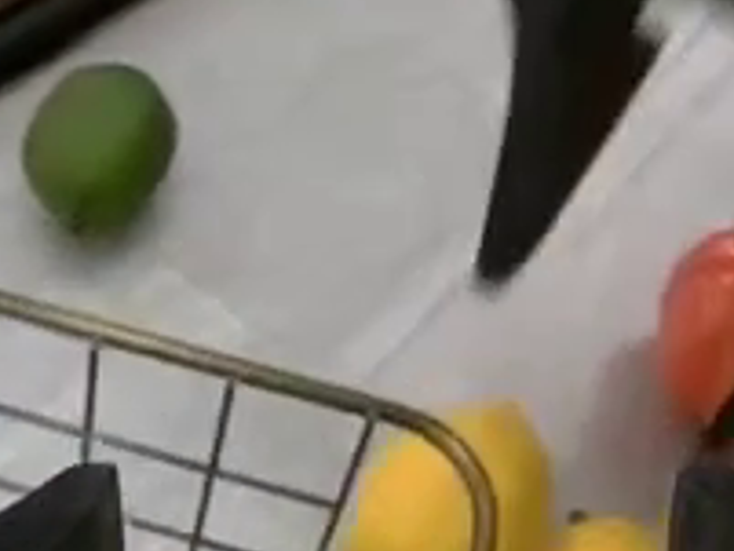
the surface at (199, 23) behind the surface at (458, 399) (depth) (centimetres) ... 6.6
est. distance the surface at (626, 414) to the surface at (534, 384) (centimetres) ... 3.1
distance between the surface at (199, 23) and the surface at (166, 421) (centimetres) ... 16.6
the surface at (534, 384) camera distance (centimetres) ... 39.1
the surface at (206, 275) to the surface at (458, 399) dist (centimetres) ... 9.1
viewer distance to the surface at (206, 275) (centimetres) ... 38.8
